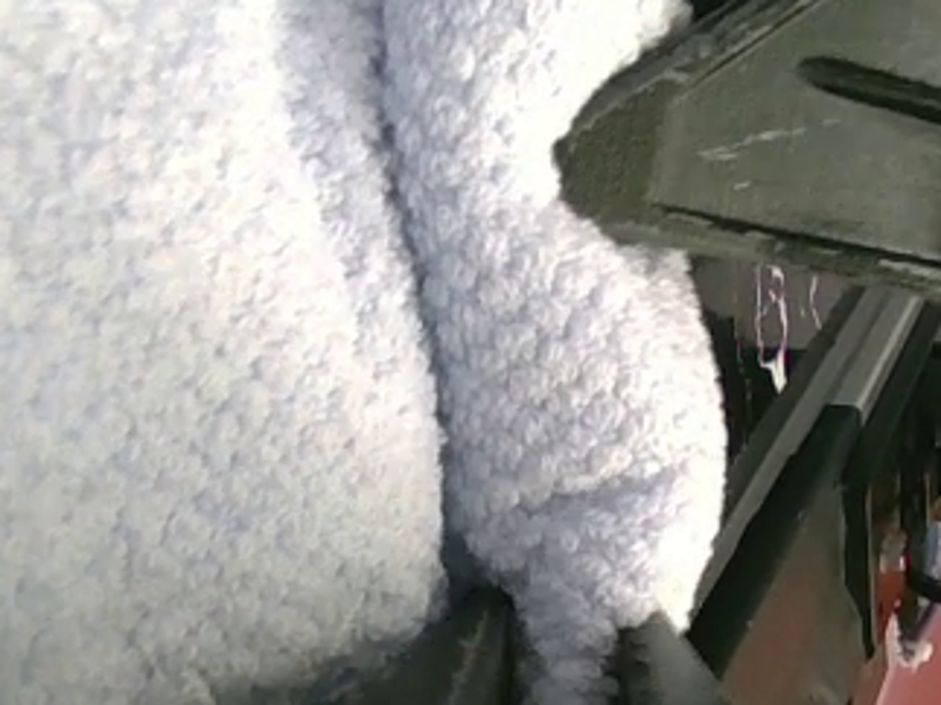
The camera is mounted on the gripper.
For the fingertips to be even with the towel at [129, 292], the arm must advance 6 millimetres.
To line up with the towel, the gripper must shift left.
